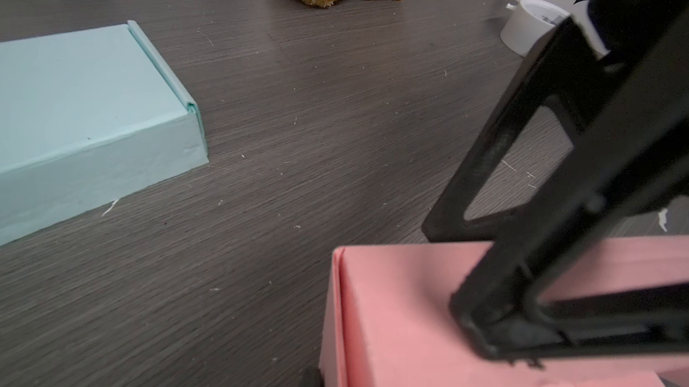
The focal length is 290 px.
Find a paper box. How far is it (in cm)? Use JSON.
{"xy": [56, 121], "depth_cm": 15.2}
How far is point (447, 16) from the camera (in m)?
0.426
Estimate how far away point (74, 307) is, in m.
0.145
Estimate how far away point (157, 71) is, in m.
0.186
